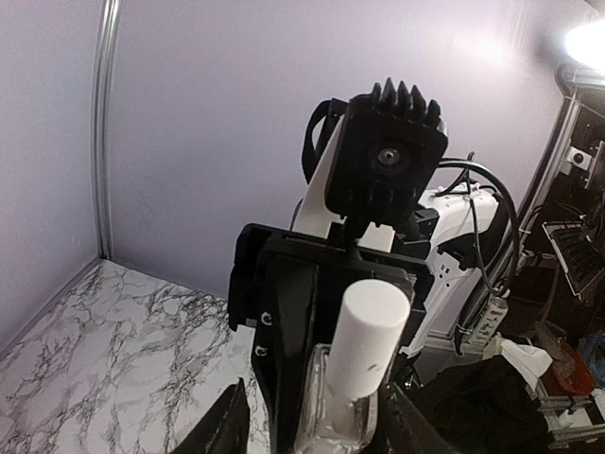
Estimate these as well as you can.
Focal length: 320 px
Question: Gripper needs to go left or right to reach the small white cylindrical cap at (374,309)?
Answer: right

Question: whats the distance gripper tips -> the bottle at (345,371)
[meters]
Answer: 0.027

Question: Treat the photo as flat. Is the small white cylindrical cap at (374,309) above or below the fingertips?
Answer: above

